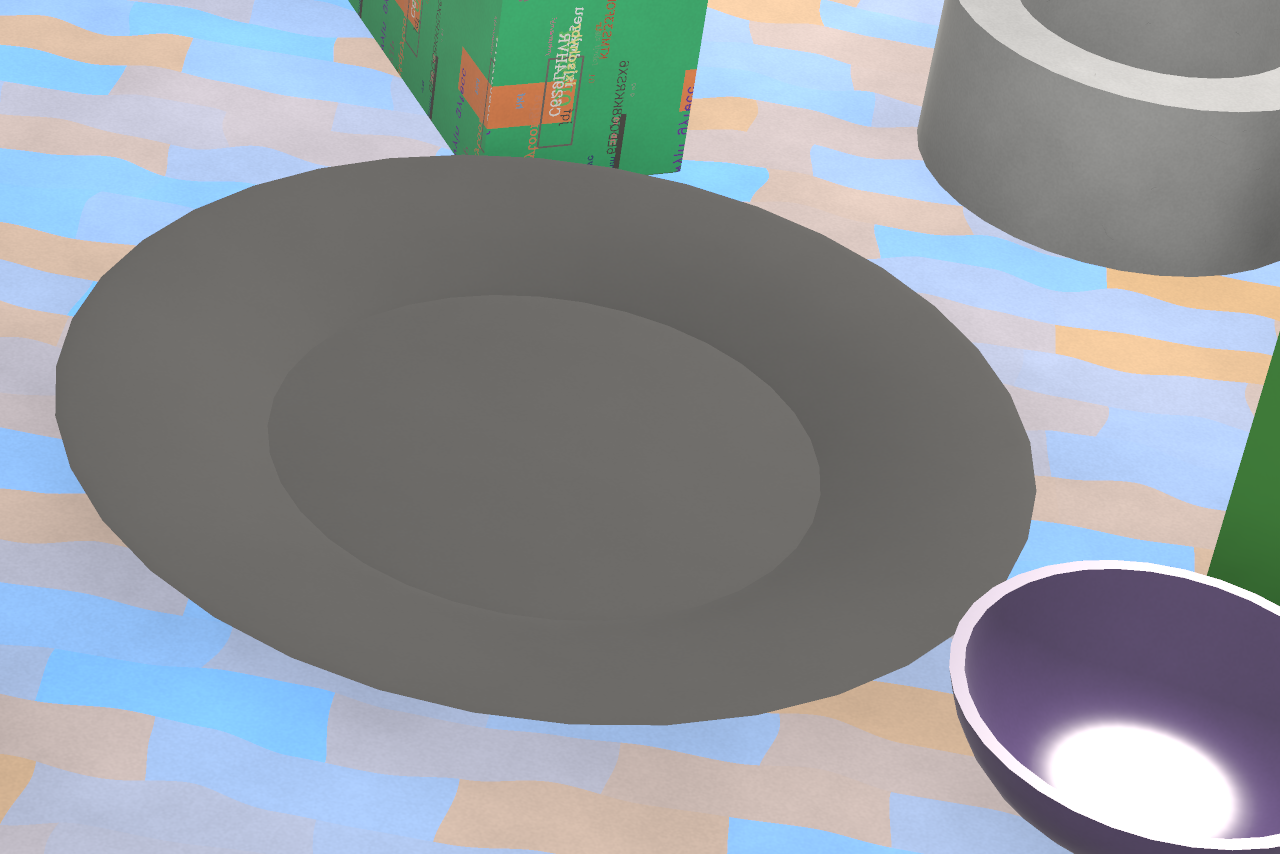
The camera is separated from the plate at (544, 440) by 68.4 centimetres.
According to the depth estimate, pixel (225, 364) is 68.3 centimetres from the camera.
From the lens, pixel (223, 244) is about 71.5 centimetres away.
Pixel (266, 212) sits 72.7 centimetres from the camera.
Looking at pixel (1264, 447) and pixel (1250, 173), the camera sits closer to pixel (1264, 447).
